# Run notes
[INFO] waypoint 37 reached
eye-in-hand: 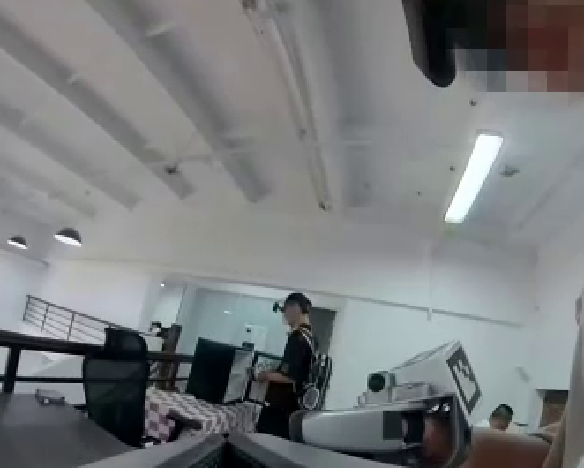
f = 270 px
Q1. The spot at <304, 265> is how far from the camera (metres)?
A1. Around 3.95 meters.

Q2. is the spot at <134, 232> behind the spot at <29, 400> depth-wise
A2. Yes

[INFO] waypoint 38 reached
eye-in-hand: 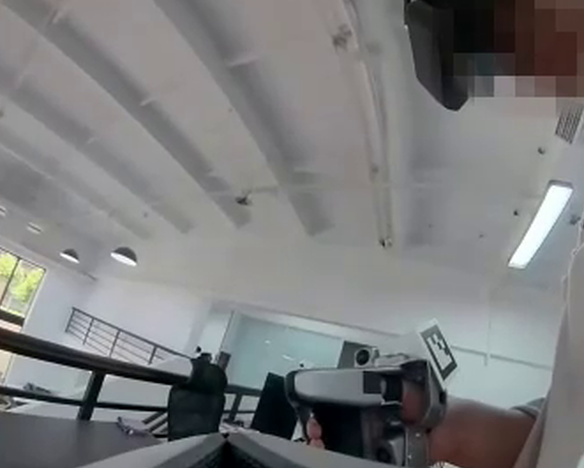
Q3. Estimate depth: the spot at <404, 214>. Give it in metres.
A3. 3.52 meters from the camera.

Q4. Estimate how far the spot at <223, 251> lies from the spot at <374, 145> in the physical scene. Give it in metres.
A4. I'd say 3.57 meters.

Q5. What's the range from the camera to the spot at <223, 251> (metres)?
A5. 5.24 meters.

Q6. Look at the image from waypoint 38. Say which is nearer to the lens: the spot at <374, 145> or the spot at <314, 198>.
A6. The spot at <374, 145>, it seems.

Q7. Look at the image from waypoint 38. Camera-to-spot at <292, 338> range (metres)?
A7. About 5.31 meters from the camera.

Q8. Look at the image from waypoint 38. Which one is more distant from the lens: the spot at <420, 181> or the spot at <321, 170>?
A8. Probably the spot at <321, 170>.

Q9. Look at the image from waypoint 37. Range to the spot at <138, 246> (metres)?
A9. It's about 4.91 meters away.

